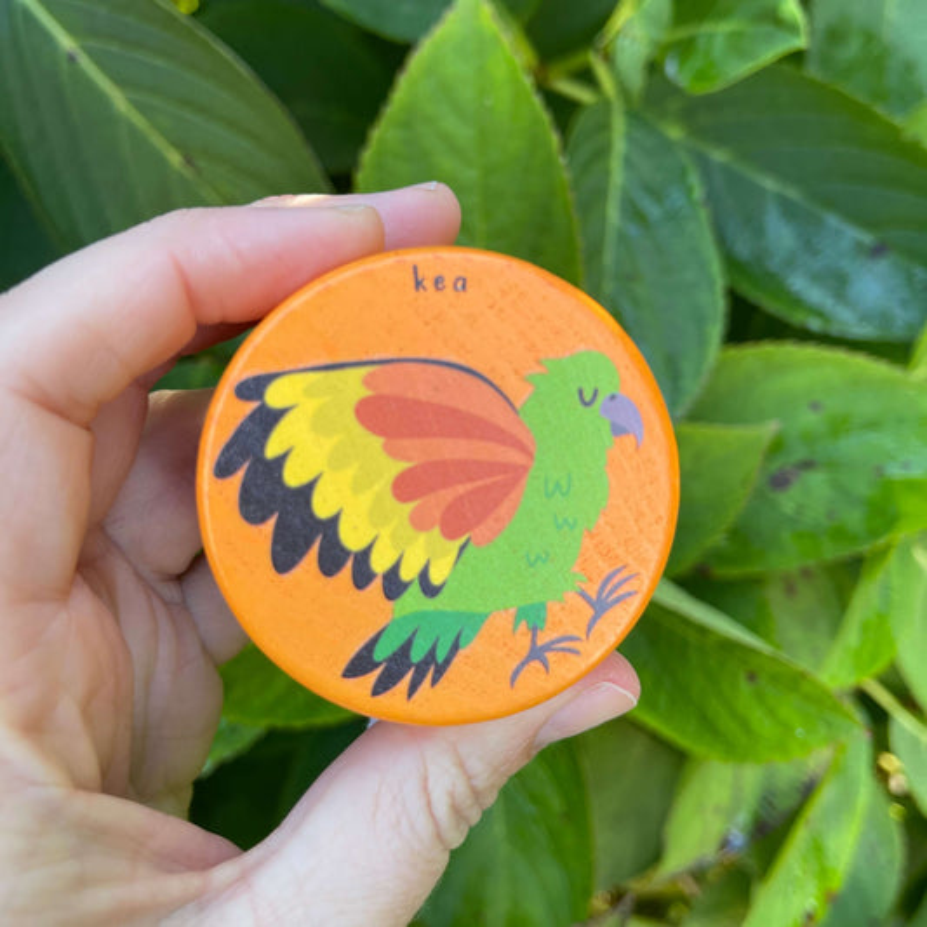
Can you estimate how wide the round wooden disc located at <439, 484> actually is?

The round wooden disc located at <439, 484>: about 6.4 cm.

What depth would a depth sensor at the camera report for the round wooden disc located at <439, 484>?

18.4 cm or so.

